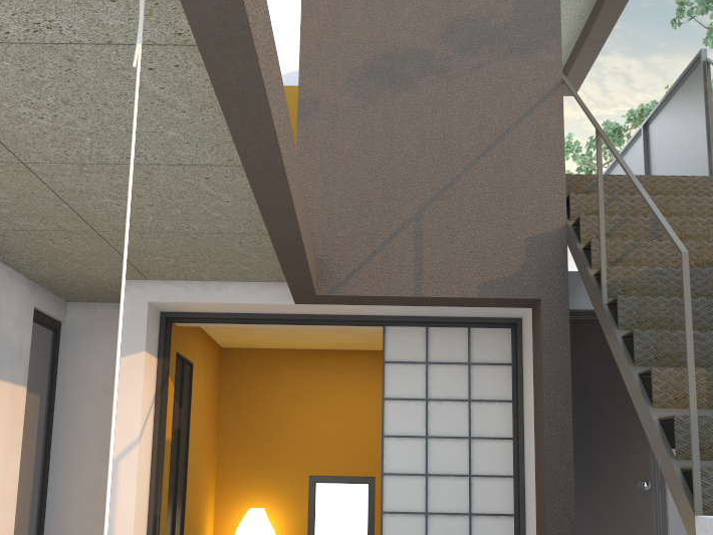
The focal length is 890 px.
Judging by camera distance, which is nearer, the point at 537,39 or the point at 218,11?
the point at 218,11

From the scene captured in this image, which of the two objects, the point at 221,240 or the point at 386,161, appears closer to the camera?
the point at 221,240

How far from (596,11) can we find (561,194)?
325cm

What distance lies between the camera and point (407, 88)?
5.92 m

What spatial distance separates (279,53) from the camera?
9.78m

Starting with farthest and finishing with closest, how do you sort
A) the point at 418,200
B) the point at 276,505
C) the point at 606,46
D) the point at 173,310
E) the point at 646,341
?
the point at 606,46
the point at 276,505
the point at 173,310
the point at 418,200
the point at 646,341

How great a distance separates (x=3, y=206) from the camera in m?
4.36

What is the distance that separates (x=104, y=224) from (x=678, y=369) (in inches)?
115

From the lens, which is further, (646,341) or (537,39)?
(537,39)

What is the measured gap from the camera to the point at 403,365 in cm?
627

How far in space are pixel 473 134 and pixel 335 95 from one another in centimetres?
94

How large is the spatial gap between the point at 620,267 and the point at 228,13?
3.24 metres

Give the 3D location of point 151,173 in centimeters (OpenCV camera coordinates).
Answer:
(-89, -41, 385)

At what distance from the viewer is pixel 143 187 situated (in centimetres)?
404

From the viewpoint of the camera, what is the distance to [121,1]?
248cm

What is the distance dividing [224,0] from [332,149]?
3644mm

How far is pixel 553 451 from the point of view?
5359 mm

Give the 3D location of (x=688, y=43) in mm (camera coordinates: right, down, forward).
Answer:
(6803, -4581, 18430)

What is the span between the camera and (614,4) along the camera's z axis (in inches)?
314

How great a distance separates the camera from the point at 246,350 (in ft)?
29.6

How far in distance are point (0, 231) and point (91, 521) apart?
2564 mm

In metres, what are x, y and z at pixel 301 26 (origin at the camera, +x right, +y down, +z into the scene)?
(-0.37, -1.62, 6.03)

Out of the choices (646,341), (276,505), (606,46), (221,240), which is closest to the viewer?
(646,341)
